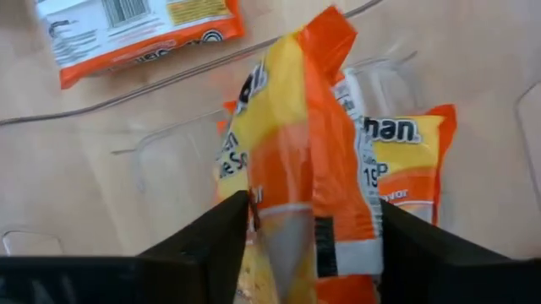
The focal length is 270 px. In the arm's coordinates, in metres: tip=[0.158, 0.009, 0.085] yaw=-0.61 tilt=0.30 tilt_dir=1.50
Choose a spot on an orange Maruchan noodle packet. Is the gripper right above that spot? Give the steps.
Orange Maruchan noodle packet: pixel (110, 35)
Spot straight below the gripper: (298, 199)
Error right in the image ≈ -0.125 m
Error up in the image ≈ 0.087 m
Image right, in the arm's axes = (cos(yaw), sin(yaw)) = (cos(-0.61), sin(-0.61)) = (0.820, -0.573)
Image up, in the arm's axes = (-sin(yaw), cos(yaw)) = (0.573, 0.820)
Move = error right × image right + error up × image up = -0.125 × (0.820, -0.573) + 0.087 × (0.573, 0.820) = (-0.053, 0.143) m
Target = tip + move = (0.158, 0.009) + (-0.053, 0.143) = (0.105, 0.152) m
Distance to move = √((-0.053)² + 0.143²) = 0.153 m
Lined up (within 0.02 m)? 0.153 ≥ 0.02, so no
